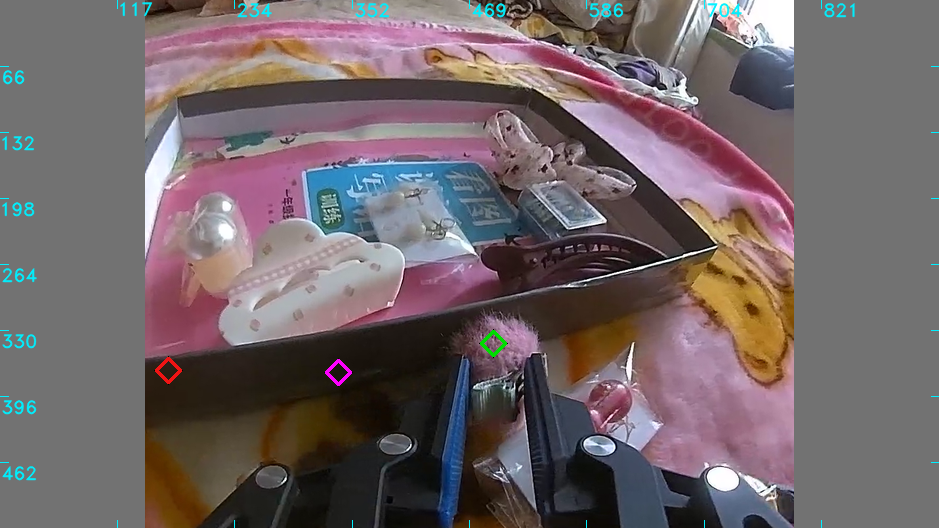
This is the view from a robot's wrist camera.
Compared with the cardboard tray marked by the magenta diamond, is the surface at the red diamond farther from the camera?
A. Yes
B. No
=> B
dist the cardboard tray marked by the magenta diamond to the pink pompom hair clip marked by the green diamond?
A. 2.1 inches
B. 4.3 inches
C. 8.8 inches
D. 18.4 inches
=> A
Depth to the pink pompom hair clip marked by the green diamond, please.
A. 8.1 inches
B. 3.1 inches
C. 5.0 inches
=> C
